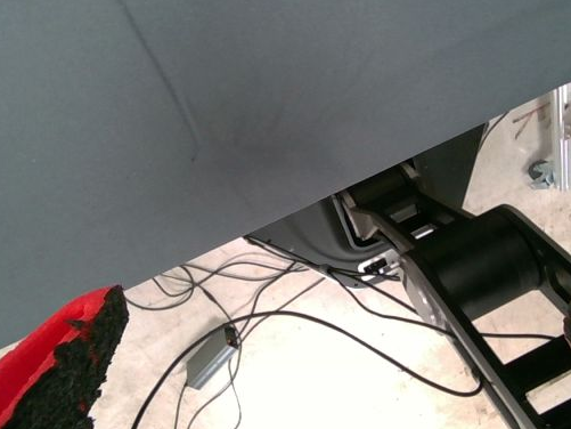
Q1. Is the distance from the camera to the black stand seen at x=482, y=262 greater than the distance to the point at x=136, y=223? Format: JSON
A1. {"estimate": true}

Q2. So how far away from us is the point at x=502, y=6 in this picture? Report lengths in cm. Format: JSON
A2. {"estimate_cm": 27.5}

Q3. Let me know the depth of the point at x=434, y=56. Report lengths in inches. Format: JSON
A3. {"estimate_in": 11.1}

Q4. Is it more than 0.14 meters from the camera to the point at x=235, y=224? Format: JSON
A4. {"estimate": true}

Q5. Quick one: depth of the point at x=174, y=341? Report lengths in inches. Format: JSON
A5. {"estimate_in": 61.9}

